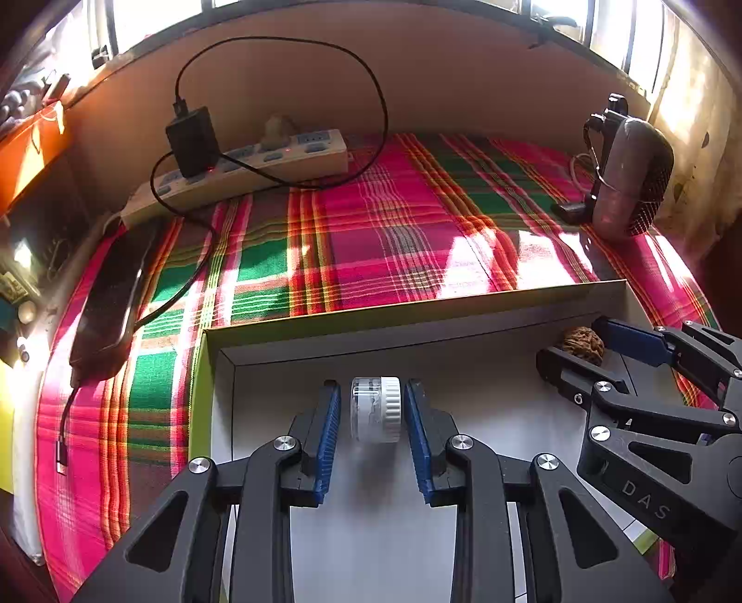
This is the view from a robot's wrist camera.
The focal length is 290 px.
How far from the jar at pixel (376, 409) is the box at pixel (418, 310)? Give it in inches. 1.8 in
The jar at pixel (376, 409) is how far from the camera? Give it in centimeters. 9.9 cm
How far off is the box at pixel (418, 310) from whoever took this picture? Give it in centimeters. 11.8 cm
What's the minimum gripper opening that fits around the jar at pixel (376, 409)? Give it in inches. 0.7 in
